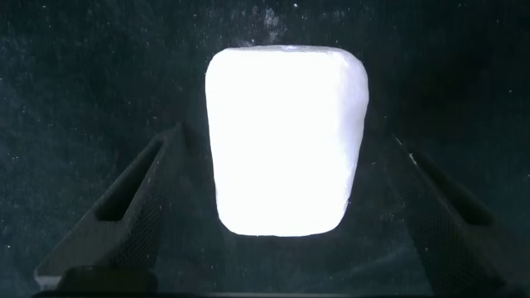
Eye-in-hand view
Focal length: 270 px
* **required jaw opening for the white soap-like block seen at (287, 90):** 0.058 m
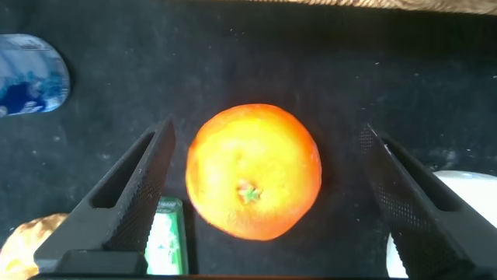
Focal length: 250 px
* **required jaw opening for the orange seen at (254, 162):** 0.068 m
